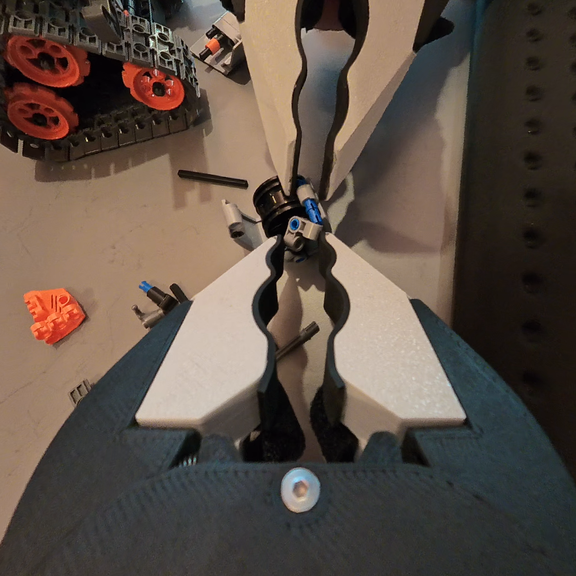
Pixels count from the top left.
Q1. The grey table at pixel (89, 240) vs pixel (216, 517): how much deeper into the scene is the first?
A) 29.7 centimeters
B) 108.0 centimeters
C) 15.6 centimeters
D) 56.6 centimeters
A1. C

Q2. Using depth, how far is the grey table at pixel (89, 240) from the black axle at pixel (211, 178)?
A) 8.6 centimeters
B) 1.8 centimeters
C) 18.8 centimeters
D) 4.0 centimeters
A2. A

Q3. Compute the norm of the vector from pixel (566, 111) to the black round hub at pixel (273, 206).
A) 24.3 centimeters
B) 54.6 centimeters
C) 36.4 centimeters
D) 16.2 centimeters
A3. D

